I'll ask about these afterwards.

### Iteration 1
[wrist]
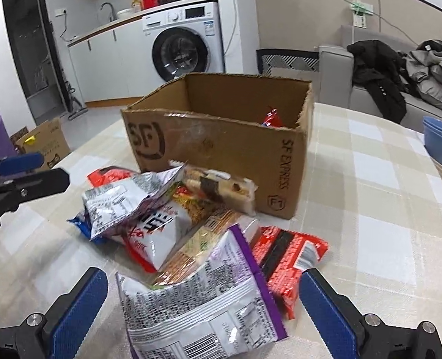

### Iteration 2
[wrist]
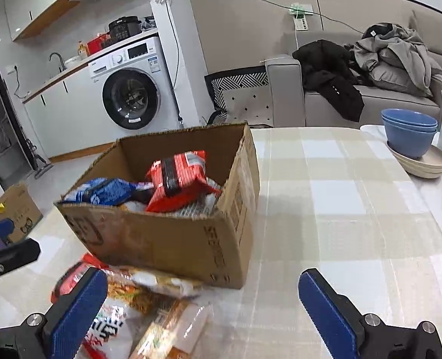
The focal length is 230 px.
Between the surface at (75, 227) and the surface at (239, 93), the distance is 202.6 cm.
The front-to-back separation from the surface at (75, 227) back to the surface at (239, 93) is 180.6 cm.
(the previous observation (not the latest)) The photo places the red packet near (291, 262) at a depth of 17.5 cm.
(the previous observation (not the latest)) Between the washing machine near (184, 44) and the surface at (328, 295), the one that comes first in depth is the surface at (328, 295).
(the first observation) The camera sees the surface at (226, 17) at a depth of 141.4 cm.
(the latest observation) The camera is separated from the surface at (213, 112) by 211.3 cm.
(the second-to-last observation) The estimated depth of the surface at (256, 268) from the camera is 16.1 cm.
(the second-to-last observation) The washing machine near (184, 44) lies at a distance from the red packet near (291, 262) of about 193.1 cm.
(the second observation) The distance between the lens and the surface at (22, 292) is 23.5 cm.
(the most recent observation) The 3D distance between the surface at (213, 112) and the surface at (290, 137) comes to 170.8 cm.
